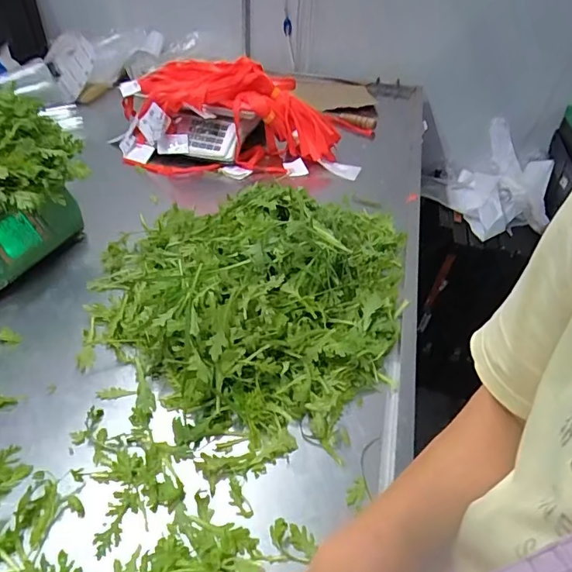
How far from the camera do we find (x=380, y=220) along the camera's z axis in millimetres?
811

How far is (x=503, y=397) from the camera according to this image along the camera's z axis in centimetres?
33.6

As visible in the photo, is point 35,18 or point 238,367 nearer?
point 238,367

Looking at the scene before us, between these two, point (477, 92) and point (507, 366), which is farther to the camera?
point (477, 92)

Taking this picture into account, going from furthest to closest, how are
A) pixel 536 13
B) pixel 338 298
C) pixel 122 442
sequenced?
pixel 536 13
pixel 338 298
pixel 122 442

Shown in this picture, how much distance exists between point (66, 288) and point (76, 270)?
0.198 feet

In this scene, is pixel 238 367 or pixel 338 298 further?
pixel 338 298

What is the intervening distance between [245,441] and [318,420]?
0.261 ft

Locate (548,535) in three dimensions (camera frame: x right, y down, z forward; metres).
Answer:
(0.105, 0.100, 0.190)

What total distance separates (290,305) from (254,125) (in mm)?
570

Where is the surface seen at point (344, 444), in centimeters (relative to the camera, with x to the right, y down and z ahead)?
(6.0, 16.3, 49.0)

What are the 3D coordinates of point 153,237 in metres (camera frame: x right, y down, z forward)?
(-0.196, -0.072, 0.706)

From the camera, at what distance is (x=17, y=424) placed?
492 mm

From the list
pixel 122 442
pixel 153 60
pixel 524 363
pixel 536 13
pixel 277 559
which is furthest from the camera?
pixel 536 13

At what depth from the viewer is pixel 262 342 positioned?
536 mm

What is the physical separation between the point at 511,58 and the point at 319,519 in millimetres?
1495

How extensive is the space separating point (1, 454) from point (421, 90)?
4.436 ft

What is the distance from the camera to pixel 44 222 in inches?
26.05

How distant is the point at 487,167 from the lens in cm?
138.3

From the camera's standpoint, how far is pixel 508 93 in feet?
4.76

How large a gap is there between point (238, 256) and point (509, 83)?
1.25 metres

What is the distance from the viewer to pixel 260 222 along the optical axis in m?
0.64

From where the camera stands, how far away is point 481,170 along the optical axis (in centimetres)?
138.0
